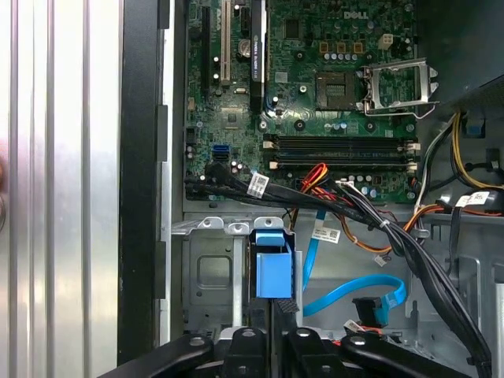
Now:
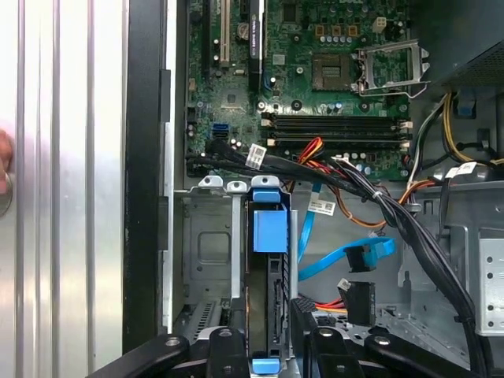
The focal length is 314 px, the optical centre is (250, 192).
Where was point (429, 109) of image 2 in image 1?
[437, 129]
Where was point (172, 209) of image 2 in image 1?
[169, 251]
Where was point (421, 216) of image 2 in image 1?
[429, 243]
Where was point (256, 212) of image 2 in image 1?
[259, 255]
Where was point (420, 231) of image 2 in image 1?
[429, 264]
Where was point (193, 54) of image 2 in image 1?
[192, 72]
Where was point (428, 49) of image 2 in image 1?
[437, 68]
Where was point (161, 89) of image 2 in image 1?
[158, 126]
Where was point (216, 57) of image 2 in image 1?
[216, 76]
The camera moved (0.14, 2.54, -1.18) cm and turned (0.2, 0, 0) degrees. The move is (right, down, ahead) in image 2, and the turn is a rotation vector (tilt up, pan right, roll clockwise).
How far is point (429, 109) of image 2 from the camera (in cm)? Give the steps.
Match in image 1: (437, 129)
Lens distortion: small
Without the rotation = (437, 129) rotated by (-0.2, 0, 0) degrees = (437, 130)
Shift in y = 130 - 109 = 21 px
Pixels from centre = 130 - 192 = -62 px
Depth = (focal length * move down - pixels from centre * move ahead) / shift = (314 * 2.54 - (-62) * (-1.18)) / 21 = (797.56 - 73.16) / 21 = 724.4 / 21 = 34.5 cm
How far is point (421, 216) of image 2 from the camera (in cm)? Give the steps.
Match in image 1: (429, 243)
Lens distortion: small
Without the rotation = (429, 243) rotated by (-0.2, 0, 0) degrees = (429, 244)
Shift in y = 244 - 216 = 28 px
Pixels from centre = 244 - 192 = 52 px
Depth = (focal length * move down - pixels from centre * move ahead) / shift = (314 * 2.54 - 52 * (-1.18)) / 28 = (797.56 - (-61.36)) / 28 = 858.92 / 28 = 30.7 cm
